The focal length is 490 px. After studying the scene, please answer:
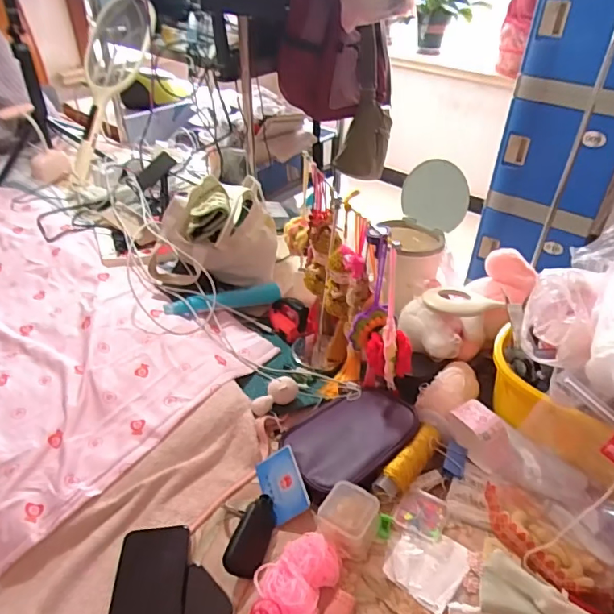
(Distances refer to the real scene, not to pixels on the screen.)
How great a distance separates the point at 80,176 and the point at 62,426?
987 millimetres

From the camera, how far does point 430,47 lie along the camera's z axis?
2.458m

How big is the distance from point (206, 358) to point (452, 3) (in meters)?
2.364

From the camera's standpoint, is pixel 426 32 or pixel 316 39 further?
pixel 426 32

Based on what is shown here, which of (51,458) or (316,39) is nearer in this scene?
(51,458)

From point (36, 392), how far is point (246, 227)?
1.415 ft

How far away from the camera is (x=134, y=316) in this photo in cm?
83.6

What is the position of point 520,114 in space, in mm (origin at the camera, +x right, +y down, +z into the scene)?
(647, -583, 1491)

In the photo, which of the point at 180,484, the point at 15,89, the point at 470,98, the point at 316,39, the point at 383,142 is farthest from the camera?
the point at 470,98

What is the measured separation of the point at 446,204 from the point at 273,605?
2.118 ft

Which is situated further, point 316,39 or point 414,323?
point 316,39

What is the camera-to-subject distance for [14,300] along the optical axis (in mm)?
937

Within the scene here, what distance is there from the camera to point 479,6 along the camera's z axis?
2.380 metres

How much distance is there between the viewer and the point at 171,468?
63.9 cm

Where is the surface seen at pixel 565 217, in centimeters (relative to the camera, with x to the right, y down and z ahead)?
(74.4, -25.9, 141.5)

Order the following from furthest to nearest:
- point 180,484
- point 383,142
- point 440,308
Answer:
point 383,142 > point 440,308 > point 180,484

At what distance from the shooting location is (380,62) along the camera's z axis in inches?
52.80

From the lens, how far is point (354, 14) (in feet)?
3.423

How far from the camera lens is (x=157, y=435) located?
0.666m

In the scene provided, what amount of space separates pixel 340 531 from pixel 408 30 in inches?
103.30

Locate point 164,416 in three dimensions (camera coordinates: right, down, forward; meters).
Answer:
(-0.198, 0.153, 0.685)

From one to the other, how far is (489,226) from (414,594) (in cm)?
145.6

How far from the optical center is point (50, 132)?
5.090 feet
